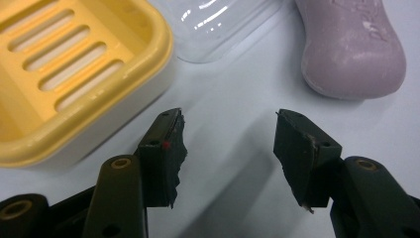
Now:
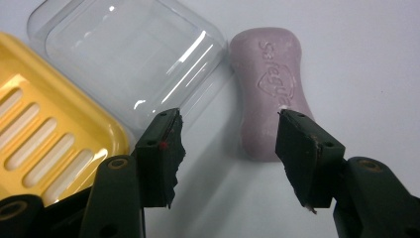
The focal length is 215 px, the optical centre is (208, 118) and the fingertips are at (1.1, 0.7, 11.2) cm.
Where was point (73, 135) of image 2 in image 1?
[106, 44]
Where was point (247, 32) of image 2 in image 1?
out of view
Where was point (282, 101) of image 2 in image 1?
[364, 18]
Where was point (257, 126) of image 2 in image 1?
[331, 42]
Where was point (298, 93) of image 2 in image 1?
[382, 14]
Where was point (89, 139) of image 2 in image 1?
[122, 48]
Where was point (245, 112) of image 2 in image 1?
[312, 34]
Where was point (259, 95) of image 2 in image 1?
[335, 10]
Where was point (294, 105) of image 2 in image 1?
[379, 23]
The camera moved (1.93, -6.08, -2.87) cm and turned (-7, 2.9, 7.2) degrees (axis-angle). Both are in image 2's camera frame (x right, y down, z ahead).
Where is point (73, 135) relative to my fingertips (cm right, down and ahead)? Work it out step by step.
Match in image 1: (106, 44)
Lens distortion: small
Corrected for the turn = (106, 44) rotated by (7, -2.9, -7.2) degrees = (76, 26)
Parallax in y = 26 - 135 = -109 px
Pixels from centre = 26 - 118 = -92 px
Depth = (focal length * move down - pixels from centre * move ahead) / parallax = (215 * (-6.08) - (-92) * (-2.87)) / (-109) = (-1307.2 - 264.04) / (-109) = -1571.24 / (-109) = 14.4 cm
Right of the camera = (x - centre x) * depth / focal length = (73 - 208) * 14.4 / 215 = -9.0 cm
Down from the camera = (y - centre y) * depth / focal length = (135 - 118) * 14.4 / 215 = 1.1 cm
From the fingertips = (right, down, depth) - fingertips = (-9.0, 1.1, 14.4) - (1.1, 0.7, 11.2) = (-10.1, 0.4, 3.2) cm
Between the fingers? no
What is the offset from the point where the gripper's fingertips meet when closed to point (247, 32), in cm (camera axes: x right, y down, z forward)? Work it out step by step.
Match in image 1: out of view, so can't triangulate
Depth ≈ 14.7 cm
Right of the camera = (x - centre x) * depth / focal length = (247 - 208) * 14.7 / 215 = 2.7 cm
Down from the camera = (y - centre y) * depth / focal length = (32 - 118) * 14.7 / 215 = -5.9 cm
From the fingertips = (right, down, depth) - fingertips = (2.7, -5.9, 14.7) - (1.1, 0.7, 11.2) = (1.6, -6.6, 3.5) cm
Between the fingers? no
